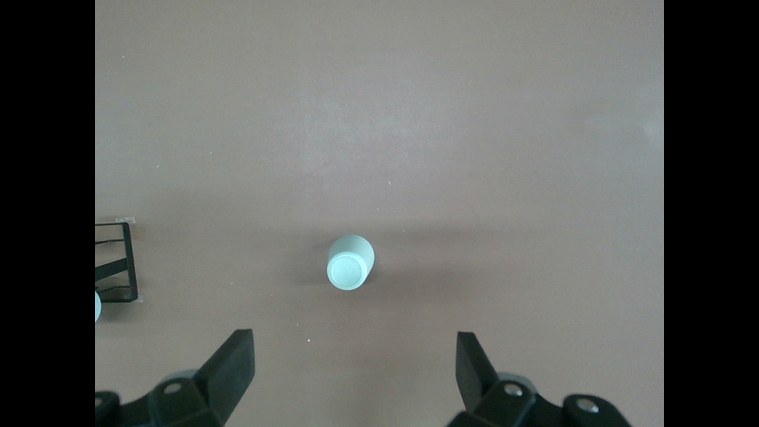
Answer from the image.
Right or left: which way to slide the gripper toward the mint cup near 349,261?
left

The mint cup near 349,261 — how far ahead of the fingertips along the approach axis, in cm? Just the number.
31.3

